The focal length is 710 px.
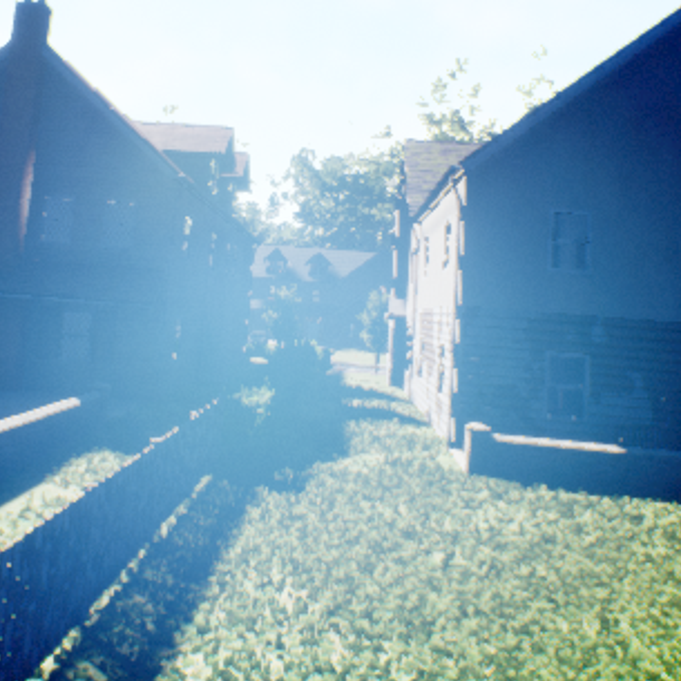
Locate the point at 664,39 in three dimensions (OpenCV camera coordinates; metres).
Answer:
(8.16, -7.70, 17.81)

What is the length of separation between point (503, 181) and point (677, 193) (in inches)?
164

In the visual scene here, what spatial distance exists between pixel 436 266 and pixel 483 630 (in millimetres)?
15469

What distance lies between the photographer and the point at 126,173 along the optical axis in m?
21.4

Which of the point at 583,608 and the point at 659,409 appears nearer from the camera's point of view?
the point at 583,608

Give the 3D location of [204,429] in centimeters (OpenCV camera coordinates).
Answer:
(-240, 145, 1268)

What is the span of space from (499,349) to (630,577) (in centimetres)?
843

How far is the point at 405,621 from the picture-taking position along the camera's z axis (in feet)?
26.5

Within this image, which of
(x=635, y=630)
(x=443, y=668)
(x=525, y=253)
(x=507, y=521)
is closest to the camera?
(x=443, y=668)

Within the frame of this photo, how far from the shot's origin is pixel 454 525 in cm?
1183

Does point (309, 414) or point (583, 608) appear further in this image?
point (309, 414)

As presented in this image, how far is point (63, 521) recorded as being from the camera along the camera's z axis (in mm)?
6395

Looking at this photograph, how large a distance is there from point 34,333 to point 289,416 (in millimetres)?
8330

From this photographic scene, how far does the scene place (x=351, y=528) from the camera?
36.1ft

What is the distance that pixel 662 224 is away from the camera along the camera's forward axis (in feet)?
59.1

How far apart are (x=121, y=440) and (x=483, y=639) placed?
9.79 meters

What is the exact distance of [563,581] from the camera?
32.5 feet

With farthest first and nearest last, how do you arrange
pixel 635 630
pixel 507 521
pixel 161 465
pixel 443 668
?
pixel 507 521 → pixel 161 465 → pixel 635 630 → pixel 443 668

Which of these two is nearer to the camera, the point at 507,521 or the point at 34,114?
the point at 507,521

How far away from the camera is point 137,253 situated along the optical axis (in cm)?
2150

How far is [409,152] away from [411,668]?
27.3 m

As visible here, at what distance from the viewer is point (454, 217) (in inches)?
763

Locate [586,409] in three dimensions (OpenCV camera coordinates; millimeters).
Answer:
(5757, 1447, 18192)
